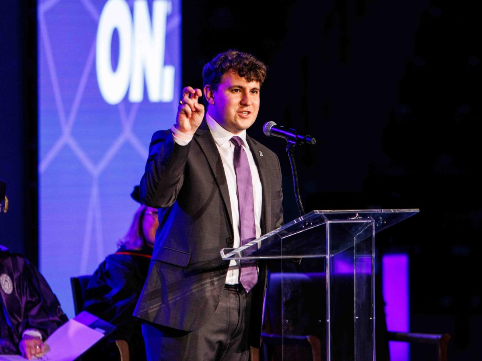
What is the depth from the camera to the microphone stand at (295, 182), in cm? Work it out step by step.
Opposite edges: (290, 140), (301, 215)
Actual size across the line of sight ≈ 22.5 cm
Size in the image = √((301 - 290)² + (215 - 140)²) = 76 px
Focal length ≈ 3150 px
Depth = focal length × actual size / size in the image = 3150 × 22.5 / 76 = 932.6 cm
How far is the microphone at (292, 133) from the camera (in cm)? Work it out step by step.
Opposite edges: (262, 127), (316, 141)
Actual size across the line of sight ≈ 16.6 cm
Size in the image = √((316 - 262)² + (141 - 127)²) = 56 px
Depth = focal length × actual size / size in the image = 3150 × 16.6 / 56 = 933.8 cm
